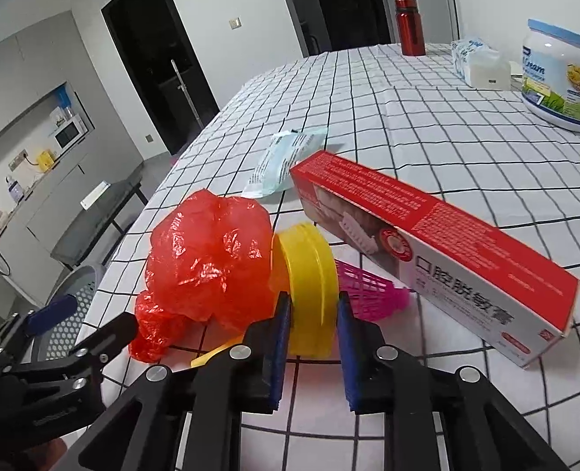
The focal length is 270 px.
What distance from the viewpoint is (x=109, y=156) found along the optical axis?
2.408 meters

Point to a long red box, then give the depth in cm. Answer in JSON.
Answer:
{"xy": [434, 247], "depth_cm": 12.0}

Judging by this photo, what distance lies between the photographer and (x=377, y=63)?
584 millimetres

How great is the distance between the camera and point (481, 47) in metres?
0.303

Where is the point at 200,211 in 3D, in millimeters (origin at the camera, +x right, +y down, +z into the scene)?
(-46, -12, 134)

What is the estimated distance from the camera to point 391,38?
250.9 cm

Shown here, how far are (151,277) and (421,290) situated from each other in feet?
0.512

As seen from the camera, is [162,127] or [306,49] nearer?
[306,49]

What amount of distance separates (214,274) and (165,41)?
10.586ft

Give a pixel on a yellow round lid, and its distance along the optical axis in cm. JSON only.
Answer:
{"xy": [311, 287], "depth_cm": 11.3}

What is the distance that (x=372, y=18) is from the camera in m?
2.515

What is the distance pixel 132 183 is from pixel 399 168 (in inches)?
63.71

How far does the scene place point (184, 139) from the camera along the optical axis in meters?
2.972

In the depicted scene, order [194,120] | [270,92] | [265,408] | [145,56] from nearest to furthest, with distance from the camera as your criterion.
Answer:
1. [265,408]
2. [270,92]
3. [145,56]
4. [194,120]

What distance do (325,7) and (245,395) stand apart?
3.777 metres

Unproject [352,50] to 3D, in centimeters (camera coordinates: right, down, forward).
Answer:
(21.5, -68.2, 80.5)

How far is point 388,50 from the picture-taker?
699 millimetres

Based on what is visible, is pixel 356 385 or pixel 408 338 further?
pixel 408 338

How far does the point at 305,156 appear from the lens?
0.286m

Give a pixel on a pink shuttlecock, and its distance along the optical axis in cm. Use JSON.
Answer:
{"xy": [368, 287], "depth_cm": 14.3}
